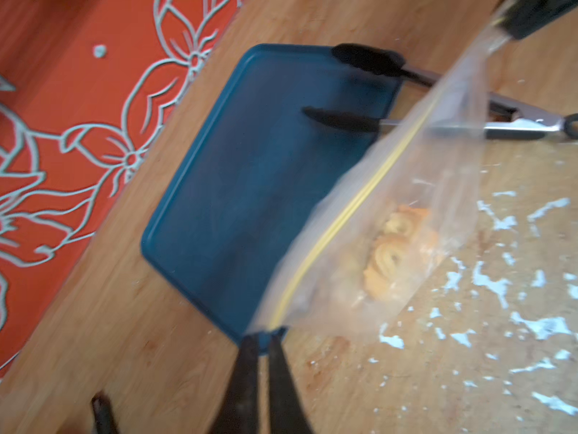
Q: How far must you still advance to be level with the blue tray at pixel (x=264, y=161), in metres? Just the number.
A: 0.270
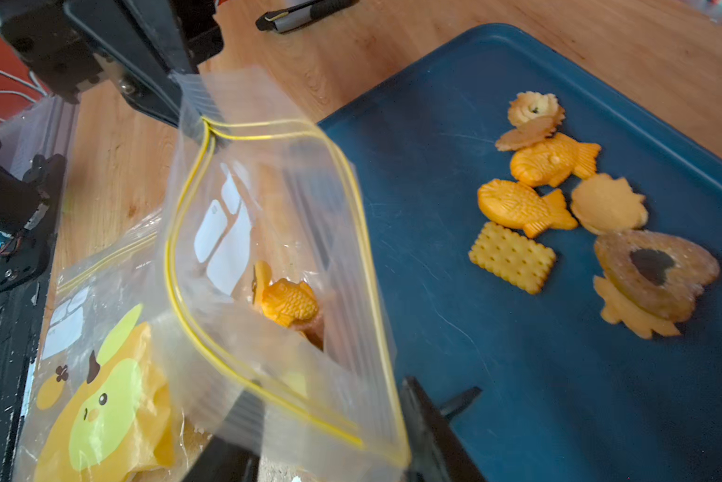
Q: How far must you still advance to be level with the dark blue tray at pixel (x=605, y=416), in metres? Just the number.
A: 0.051
